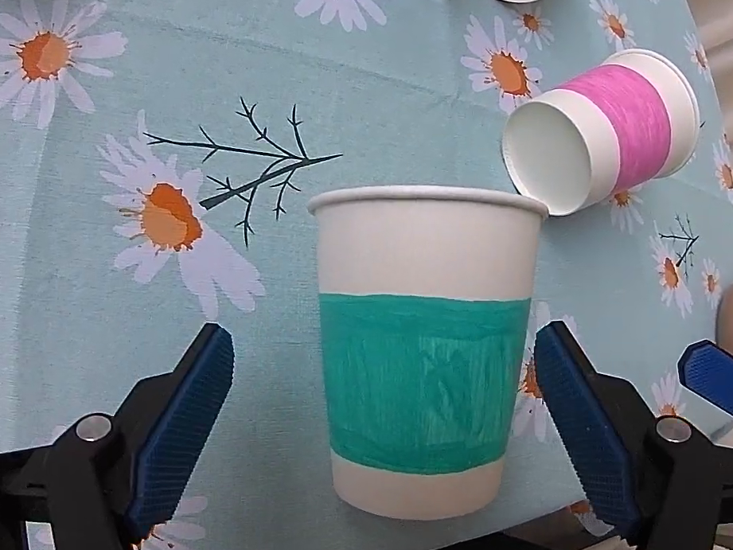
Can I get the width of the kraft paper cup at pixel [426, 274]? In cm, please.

5.5 centimetres

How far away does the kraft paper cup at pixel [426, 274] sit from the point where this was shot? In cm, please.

11.6 centimetres

